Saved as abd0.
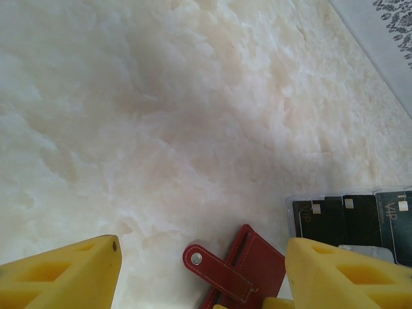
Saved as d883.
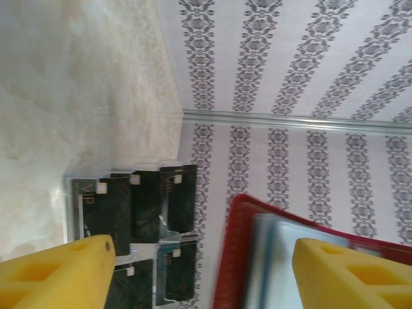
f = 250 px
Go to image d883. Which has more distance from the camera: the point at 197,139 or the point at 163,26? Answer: The point at 197,139
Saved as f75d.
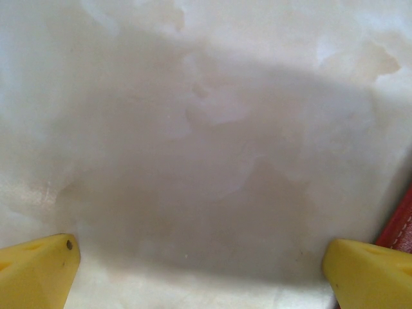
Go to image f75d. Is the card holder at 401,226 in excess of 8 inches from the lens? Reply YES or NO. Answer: NO
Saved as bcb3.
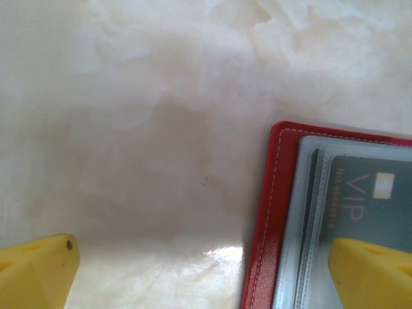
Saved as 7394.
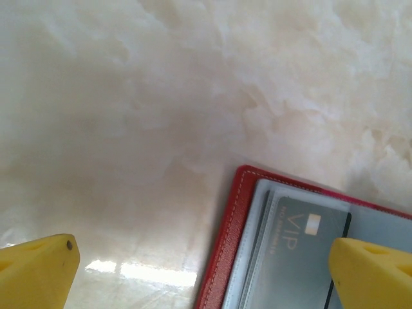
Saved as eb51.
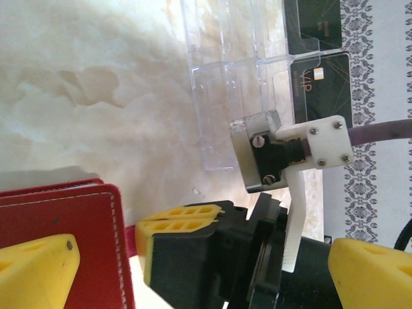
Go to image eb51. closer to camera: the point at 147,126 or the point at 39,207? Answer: The point at 39,207
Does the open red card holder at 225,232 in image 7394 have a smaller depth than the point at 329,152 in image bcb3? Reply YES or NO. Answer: NO
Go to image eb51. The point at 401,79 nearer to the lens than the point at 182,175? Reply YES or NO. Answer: NO
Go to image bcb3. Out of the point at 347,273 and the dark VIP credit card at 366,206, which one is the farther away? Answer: The dark VIP credit card at 366,206
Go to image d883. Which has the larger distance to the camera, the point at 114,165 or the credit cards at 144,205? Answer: The point at 114,165
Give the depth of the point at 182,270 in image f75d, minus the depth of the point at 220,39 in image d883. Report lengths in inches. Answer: -19.3 inches
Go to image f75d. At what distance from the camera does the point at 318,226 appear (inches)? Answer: 3.5 inches
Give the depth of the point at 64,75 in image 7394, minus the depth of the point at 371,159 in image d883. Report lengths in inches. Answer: -29.8 inches
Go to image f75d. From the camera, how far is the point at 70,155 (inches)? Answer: 3.5 inches
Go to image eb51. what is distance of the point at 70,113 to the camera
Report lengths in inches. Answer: 6.0 inches
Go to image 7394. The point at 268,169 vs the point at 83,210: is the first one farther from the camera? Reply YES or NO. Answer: YES
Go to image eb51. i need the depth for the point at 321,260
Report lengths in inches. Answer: 5.3 inches
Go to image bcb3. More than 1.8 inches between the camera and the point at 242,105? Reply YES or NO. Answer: YES
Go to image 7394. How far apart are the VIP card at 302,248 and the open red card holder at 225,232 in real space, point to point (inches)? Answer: 1.9 inches
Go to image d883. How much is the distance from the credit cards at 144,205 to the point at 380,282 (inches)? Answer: 9.3 inches
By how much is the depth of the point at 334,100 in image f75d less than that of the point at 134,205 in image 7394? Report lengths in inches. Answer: 1.5 inches
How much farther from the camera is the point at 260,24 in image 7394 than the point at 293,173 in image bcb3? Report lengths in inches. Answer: 1.2 inches
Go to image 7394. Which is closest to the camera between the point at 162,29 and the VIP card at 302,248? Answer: The point at 162,29
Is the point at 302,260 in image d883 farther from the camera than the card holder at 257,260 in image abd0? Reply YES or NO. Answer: NO
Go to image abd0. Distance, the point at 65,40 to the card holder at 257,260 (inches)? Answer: 9.8 inches
